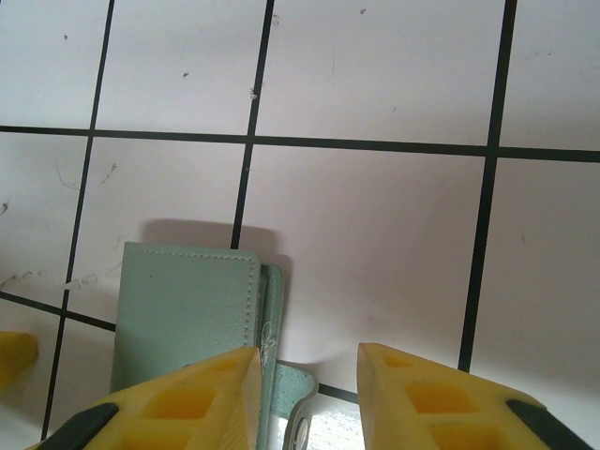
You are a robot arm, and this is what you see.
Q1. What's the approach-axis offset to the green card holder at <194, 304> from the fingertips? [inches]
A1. 2.1 in.

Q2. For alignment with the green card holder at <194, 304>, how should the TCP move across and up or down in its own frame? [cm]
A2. Left 4.5 cm; down 2.2 cm.

